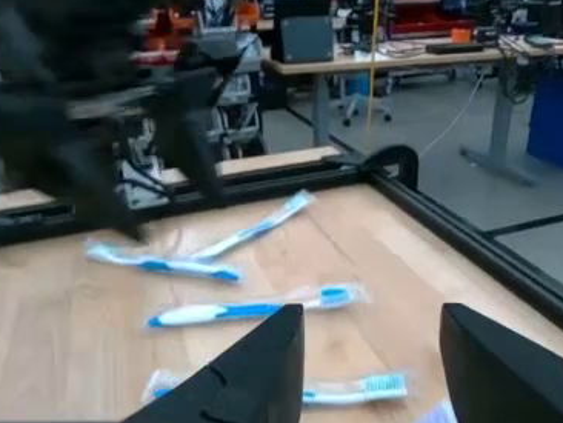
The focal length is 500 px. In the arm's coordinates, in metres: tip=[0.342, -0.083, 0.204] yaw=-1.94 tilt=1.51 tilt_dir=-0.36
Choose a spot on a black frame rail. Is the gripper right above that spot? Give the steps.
Black frame rail: at (505, 251)
Spot straight below the gripper: below the image
Offset right in the image ≈ 0.166 m
Offset up in the image ≈ 0.368 m
Image right, in the arm's axes = (cos(yaw), sin(yaw)) = (cos(-1.94), sin(-1.94)) = (-0.361, -0.933)
Image up, in the arm's axes = (-sin(yaw), cos(yaw)) = (0.933, -0.361)
Move = offset right × image right + offset up × image up = 0.166 × (-0.361, -0.933) + 0.368 × (0.933, -0.361) = (0.283, -0.288) m
Target = tip + move = (0.342, -0.083) + (0.283, -0.288) = (0.625, -0.371) m
Distance to move = √(0.283² + (-0.288)²) = 0.404 m
Lined up (within 0.02 m)? 0.404 ≥ 0.02, so no
